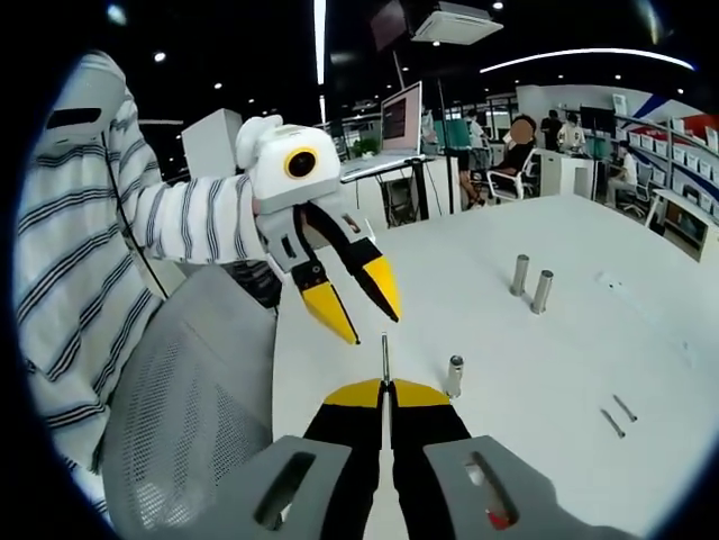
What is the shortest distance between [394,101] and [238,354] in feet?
2.919

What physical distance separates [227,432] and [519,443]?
315mm

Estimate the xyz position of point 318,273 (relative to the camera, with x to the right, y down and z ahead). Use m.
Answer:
(-0.040, -0.002, 0.168)

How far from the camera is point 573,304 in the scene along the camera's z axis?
0.920 ft

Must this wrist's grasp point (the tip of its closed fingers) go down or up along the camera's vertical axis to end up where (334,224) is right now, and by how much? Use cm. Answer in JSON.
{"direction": "up", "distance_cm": 10.5}

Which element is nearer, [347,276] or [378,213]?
[347,276]

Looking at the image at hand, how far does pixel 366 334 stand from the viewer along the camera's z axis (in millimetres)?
332

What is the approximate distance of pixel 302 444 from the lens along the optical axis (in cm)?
5.3

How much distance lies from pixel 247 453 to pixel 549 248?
649 mm

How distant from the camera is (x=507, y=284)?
362 mm

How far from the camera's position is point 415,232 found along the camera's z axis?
1.995ft

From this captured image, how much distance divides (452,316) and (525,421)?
184mm

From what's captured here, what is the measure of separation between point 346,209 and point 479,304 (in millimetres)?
250

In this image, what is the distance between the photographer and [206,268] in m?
0.319

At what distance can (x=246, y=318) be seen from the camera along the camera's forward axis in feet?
1.134

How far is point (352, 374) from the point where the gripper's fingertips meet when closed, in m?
0.165

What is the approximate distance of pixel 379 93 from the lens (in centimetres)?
406.0

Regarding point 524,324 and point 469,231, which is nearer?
point 524,324

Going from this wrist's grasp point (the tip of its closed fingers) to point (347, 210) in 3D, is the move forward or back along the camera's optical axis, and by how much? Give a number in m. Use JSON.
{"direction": "forward", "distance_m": 0.076}

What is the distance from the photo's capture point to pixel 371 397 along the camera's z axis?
0.089m

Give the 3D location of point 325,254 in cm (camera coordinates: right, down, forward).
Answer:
(-12.2, -5.4, 58.7)

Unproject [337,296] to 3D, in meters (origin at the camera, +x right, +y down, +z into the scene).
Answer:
(-0.025, 0.014, 0.163)

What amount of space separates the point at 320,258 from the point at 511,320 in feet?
1.458

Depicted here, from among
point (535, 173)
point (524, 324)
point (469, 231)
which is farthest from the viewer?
point (535, 173)

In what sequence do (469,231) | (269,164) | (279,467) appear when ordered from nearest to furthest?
(279,467), (269,164), (469,231)

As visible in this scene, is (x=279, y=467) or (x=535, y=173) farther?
(x=535, y=173)

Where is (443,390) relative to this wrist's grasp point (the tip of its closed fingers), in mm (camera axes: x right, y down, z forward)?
(71, 64, 107)
